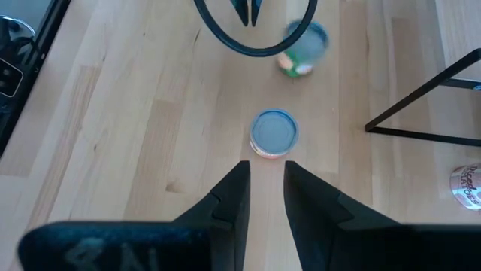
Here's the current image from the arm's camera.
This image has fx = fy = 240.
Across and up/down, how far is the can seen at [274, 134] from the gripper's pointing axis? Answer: 38 millimetres to the right and 60 millimetres down.
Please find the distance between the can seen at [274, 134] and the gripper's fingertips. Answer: 222 millimetres.
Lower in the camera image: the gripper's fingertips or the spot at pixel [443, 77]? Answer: The gripper's fingertips.
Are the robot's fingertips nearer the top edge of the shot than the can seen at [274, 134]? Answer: No.
